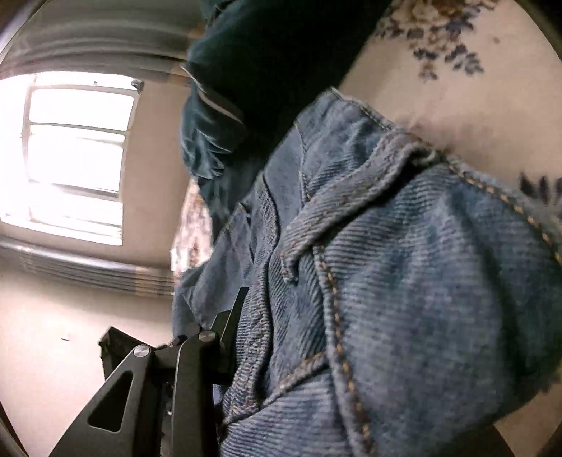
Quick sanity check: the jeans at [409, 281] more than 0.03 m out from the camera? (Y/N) Y.
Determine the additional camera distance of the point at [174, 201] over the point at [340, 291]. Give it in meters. 1.327
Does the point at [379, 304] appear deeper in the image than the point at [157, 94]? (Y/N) N.
